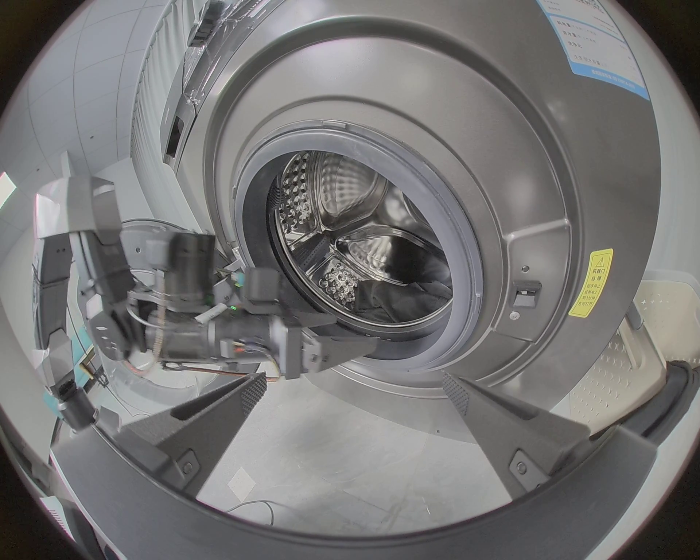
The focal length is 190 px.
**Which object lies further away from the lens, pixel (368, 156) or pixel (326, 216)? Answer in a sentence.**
Of pixel (368, 156) and pixel (326, 216), the one sitting further away is pixel (326, 216).

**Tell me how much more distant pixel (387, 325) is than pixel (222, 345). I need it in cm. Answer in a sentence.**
The difference in camera distance, pixel (387, 325) minus pixel (222, 345), is 19.2cm.

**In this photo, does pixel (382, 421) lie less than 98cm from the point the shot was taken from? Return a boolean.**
True

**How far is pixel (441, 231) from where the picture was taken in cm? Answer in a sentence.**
The z-distance from the camera to pixel (441, 231) is 11.7cm.

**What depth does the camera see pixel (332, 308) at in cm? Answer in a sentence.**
The distance from the camera to pixel (332, 308) is 38.2cm.

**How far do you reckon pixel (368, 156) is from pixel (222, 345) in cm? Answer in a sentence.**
Pixel (368, 156) and pixel (222, 345) sit about 18.9cm from each other.

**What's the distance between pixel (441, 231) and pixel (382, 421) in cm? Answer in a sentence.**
Pixel (382, 421) lies at a distance from pixel (441, 231) of about 54.5cm.

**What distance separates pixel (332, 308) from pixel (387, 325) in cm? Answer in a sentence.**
The direct distance between pixel (332, 308) and pixel (387, 325) works out to 11.6cm.

